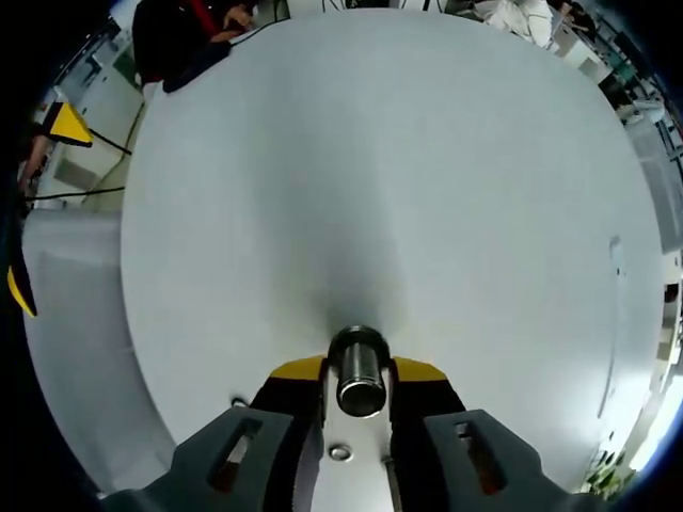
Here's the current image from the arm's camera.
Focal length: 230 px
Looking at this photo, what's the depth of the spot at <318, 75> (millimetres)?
It's 159 millimetres away.
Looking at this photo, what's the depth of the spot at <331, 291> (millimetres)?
It's 141 millimetres away.
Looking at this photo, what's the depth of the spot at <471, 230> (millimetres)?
It's 142 millimetres away.
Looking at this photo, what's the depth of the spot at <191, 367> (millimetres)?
It's 138 millimetres away.
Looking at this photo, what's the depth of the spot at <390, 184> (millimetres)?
It's 146 millimetres away.
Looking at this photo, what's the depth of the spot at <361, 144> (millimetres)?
It's 150 millimetres away.
